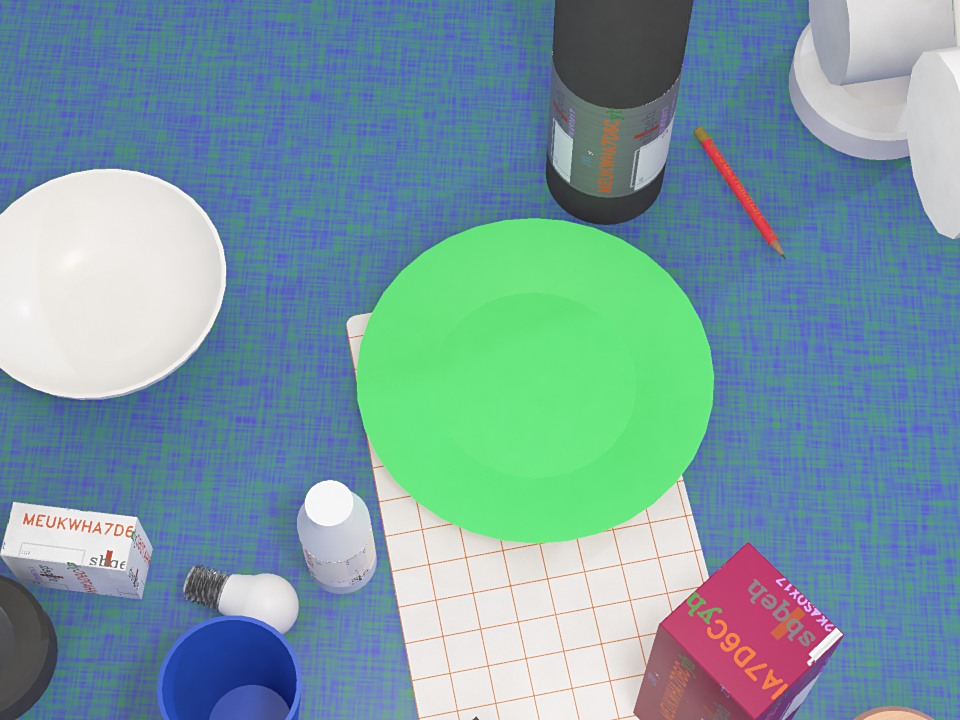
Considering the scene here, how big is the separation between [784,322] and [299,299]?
350mm

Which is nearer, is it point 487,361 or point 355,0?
point 487,361

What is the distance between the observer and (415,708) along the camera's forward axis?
1.176m

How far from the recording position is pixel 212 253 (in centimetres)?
127.0

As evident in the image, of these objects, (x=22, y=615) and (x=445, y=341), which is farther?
(x=445, y=341)

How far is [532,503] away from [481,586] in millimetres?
66

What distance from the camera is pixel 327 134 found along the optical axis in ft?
4.474

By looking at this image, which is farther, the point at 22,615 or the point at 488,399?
the point at 488,399

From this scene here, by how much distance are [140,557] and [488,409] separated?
0.850ft

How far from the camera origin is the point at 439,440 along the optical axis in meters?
1.247

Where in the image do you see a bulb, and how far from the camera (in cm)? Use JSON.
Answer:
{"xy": [244, 595], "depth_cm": 116.8}

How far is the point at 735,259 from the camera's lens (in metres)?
1.316

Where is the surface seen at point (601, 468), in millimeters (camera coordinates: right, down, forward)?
(84, 75, 1238)

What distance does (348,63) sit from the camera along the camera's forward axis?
1391mm

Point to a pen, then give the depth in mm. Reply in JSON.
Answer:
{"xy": [738, 190], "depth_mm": 1332}

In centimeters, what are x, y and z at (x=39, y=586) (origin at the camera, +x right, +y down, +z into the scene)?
(-29.6, 15.2, 121.1)

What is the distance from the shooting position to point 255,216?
4.375 feet

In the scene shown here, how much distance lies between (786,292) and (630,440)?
16.8 centimetres

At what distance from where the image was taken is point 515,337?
1284 millimetres
